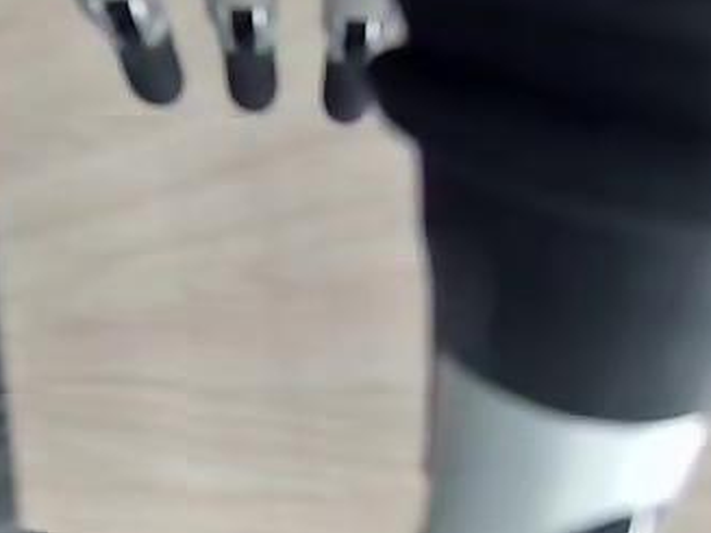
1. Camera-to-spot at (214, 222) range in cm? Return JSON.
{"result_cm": 52.9}
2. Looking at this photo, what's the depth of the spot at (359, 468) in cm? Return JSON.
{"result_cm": 49.6}
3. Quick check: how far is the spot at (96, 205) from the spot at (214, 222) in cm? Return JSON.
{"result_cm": 14.6}
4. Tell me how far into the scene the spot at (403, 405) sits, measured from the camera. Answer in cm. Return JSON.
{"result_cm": 47.6}
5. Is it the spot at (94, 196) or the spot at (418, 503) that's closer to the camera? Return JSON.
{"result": "spot at (418, 503)"}
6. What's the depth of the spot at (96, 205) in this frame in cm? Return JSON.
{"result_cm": 60.2}
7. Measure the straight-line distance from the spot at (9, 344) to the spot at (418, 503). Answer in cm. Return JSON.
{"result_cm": 47.7}
